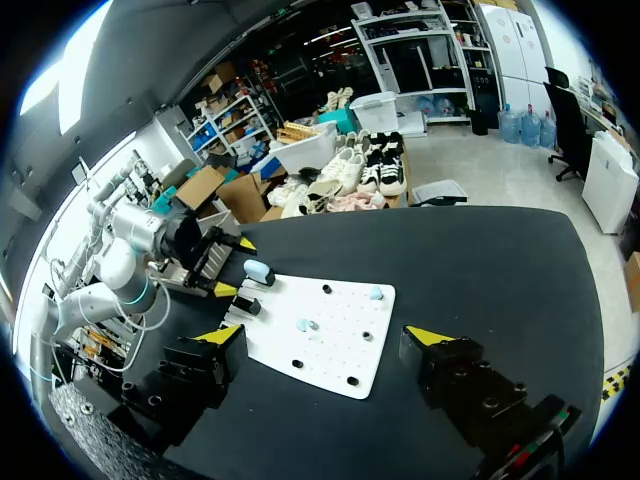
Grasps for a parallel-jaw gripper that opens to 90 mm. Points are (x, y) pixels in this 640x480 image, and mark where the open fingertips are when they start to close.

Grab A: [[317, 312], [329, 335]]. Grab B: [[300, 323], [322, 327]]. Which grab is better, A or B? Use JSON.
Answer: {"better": "B", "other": "misses"}

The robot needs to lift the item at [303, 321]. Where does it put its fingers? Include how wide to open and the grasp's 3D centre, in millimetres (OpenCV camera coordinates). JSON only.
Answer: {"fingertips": [[303, 346], [317, 312]], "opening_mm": 53, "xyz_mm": [-19, 108, 279]}

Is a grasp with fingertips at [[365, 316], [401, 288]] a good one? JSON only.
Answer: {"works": false, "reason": "slips"}

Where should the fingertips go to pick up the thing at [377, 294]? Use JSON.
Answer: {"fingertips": [[363, 301], [389, 291]]}

